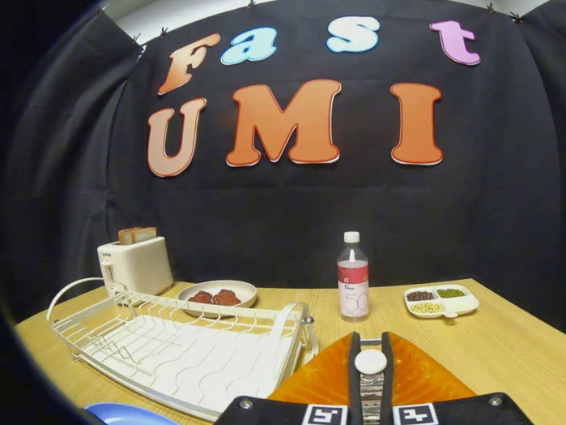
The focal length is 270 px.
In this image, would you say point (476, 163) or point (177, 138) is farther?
point (177, 138)

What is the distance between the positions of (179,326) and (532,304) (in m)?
1.028

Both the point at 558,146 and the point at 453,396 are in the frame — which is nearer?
the point at 453,396

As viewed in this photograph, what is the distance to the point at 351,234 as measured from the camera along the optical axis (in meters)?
0.463

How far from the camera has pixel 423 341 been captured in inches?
12.94

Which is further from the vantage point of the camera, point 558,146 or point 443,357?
point 558,146

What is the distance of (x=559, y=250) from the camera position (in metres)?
0.492

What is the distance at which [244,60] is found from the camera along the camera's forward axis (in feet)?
2.653

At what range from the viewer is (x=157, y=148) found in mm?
907

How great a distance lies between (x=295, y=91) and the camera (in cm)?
75.7

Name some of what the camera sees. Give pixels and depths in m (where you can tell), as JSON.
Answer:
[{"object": "spoon", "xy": [371, 362], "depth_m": 0.094}, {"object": "clear bottle", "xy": [352, 277]}, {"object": "white wire dish rack", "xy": [183, 349]}, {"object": "toaster", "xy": [135, 264]}, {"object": "orange basket", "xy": [419, 376], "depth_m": 0.075}]

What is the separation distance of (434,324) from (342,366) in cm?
39.6

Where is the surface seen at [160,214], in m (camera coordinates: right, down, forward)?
(-0.463, 0.002, 0.914)

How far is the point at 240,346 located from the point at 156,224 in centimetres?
70.4

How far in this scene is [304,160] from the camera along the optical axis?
75.4 cm

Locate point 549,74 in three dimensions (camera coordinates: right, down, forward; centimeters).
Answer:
(85.6, -62.1, 44.1)

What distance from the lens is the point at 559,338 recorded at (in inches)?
7.35

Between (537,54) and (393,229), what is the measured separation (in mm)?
992
